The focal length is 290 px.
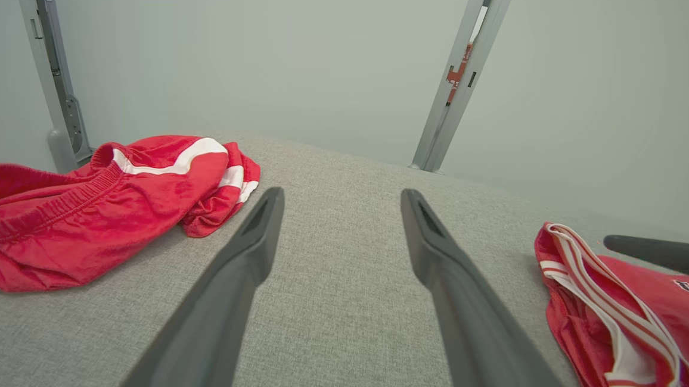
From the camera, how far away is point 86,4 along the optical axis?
0.634 m

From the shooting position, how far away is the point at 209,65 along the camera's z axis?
0.694 metres

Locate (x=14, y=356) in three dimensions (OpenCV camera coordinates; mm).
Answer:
(-198, 99, 155)

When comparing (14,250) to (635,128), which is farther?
(635,128)

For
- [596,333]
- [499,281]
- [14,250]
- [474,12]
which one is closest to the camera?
[14,250]

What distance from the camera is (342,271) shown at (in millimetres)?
252

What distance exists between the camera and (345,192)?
14.01 inches

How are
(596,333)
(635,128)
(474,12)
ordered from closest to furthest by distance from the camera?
(596,333) → (474,12) → (635,128)

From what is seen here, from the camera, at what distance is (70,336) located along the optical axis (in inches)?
6.71

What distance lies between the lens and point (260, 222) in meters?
0.087

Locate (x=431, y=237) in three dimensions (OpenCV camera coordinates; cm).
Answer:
(2.4, 1.2, 8.3)

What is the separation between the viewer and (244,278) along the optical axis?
0.073 metres

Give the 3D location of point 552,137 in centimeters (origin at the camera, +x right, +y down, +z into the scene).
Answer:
(51.6, -13.9, 72.9)

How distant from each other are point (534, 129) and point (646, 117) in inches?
10.25

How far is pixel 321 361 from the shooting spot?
0.192m

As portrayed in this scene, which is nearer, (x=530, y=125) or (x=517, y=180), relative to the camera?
(x=530, y=125)

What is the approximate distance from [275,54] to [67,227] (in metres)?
0.593

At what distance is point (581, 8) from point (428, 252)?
79.7 cm

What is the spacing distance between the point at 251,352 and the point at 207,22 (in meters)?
0.730

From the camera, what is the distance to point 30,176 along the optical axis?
0.765ft

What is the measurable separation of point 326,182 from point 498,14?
0.556m

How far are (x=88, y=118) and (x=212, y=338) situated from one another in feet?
3.473
